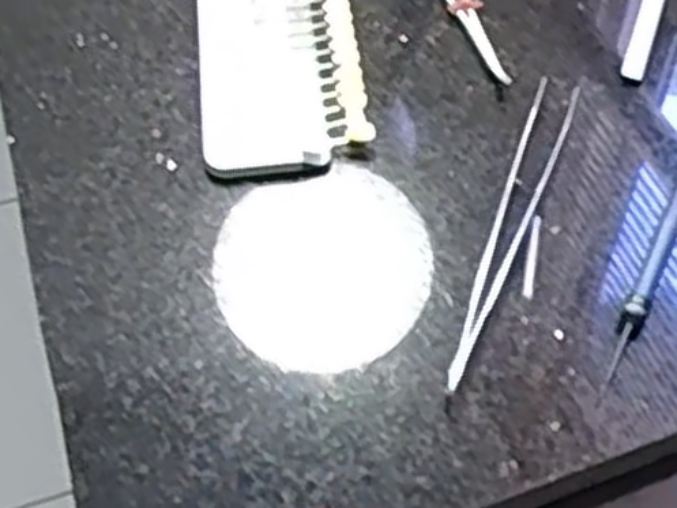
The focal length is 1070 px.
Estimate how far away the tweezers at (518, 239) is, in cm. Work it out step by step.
Edge pixels: (580, 94), (447, 395)
Real size across the line of sight ≈ 12.5 cm
Apparent size = √((580 - 447)² + (395 - 94)²) = 329 px
Distance = focal length · real size / apparent size = 1070 · 12.5 / 329 = 40.7 cm
